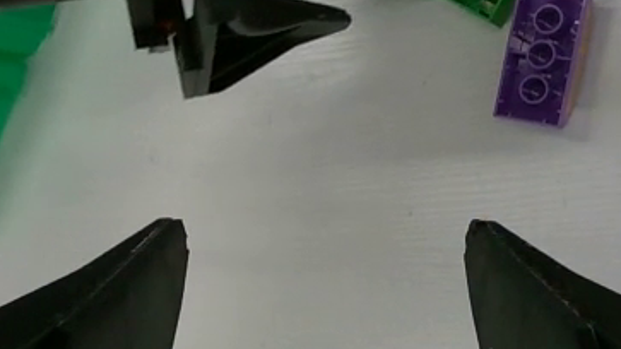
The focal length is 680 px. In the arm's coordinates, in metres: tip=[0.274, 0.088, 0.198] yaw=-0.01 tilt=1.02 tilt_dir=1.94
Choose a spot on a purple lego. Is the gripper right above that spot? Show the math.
Purple lego: at (551, 26)
Spot straight below the gripper: (551, 204)
Offset right in the picture ≈ 0.005 m
Offset up in the picture ≈ 0.082 m
Picture right, in the arm's axes = (cos(yaw), sin(yaw)) = (cos(-0.01), sin(-0.01)) = (1.000, -0.010)
Picture up, in the arm's axes = (-sin(yaw), cos(yaw)) = (0.010, 1.000)
Move = offset right × picture right + offset up × picture up = 0.005 × (1.000, -0.010) + 0.082 × (0.010, 1.000) = (0.006, 0.082) m
Target = tip + move = (0.274, 0.088) + (0.006, 0.082) = (0.280, 0.170) m
Distance to move = √(0.006² + 0.082²) = 0.082 m
Lined up (within 0.02 m)? 0.082 ≥ 0.02, so no
